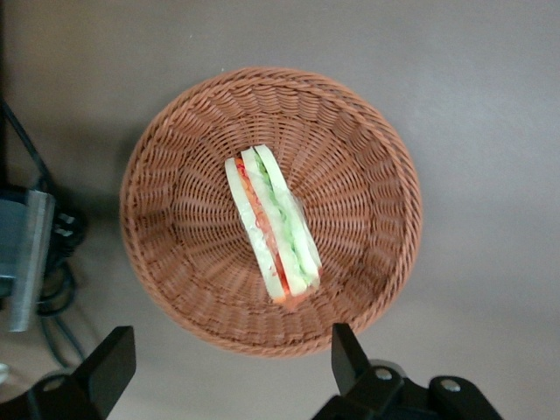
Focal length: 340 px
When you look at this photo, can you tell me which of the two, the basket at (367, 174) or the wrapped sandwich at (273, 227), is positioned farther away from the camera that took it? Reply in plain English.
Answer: Between the wrapped sandwich at (273, 227) and the basket at (367, 174), the one that lies farther from the camera is the basket.
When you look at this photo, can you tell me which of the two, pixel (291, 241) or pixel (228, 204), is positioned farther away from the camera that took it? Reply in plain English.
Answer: Between pixel (228, 204) and pixel (291, 241), the one that lies farther from the camera is pixel (228, 204).
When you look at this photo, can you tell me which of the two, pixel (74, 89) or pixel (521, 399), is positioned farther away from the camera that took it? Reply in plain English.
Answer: Between pixel (521, 399) and pixel (74, 89), the one that lies farther from the camera is pixel (521, 399).
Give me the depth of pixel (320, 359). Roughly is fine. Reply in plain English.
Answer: The camera is separated from pixel (320, 359) by 429 mm.
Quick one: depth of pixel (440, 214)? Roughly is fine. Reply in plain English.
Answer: The distance from the camera to pixel (440, 214) is 375 mm.
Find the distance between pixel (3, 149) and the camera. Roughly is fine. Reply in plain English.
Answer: The z-distance from the camera to pixel (3, 149) is 378 mm.
